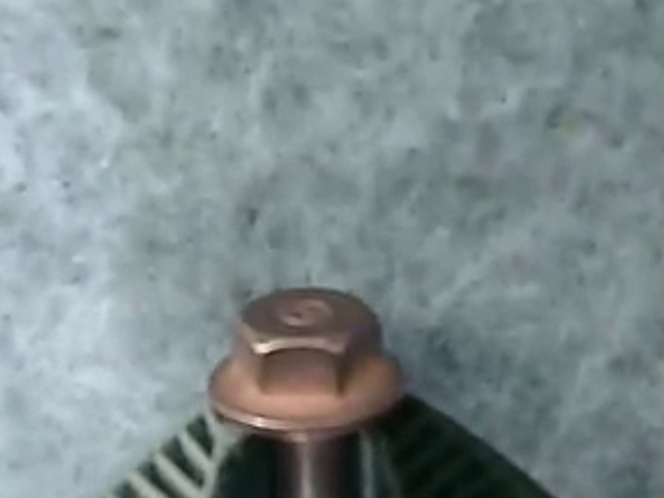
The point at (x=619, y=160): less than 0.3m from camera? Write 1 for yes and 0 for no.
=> 1
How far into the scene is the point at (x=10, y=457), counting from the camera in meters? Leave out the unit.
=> 0.14
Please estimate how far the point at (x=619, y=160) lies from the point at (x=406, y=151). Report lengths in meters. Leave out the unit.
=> 0.03
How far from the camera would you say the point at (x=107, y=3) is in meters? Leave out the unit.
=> 0.13
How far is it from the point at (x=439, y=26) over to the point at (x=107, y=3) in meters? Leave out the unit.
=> 0.04
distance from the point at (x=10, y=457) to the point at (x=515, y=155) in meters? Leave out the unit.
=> 0.07
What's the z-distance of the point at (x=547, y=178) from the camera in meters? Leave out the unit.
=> 0.13
